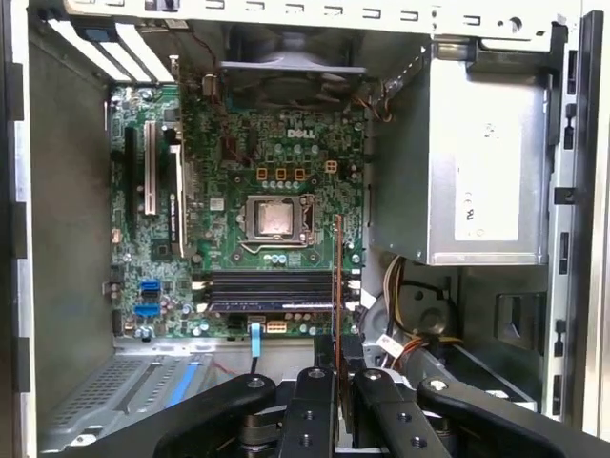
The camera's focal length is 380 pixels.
How far does the motherboard at (x=287, y=154) lie from the point of view of this shot? Measure in millimeters. Use a full sentence.
The camera sees the motherboard at (x=287, y=154) at a depth of 370 mm.
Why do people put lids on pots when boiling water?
A lid traps heat, so the water boils faster.
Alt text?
Robot gripper reaching into an open desktop computer
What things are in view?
Circuit board, processor, memory slots, fan, power supply, cables, metal case, black gripper
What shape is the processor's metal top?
It is roughly square.
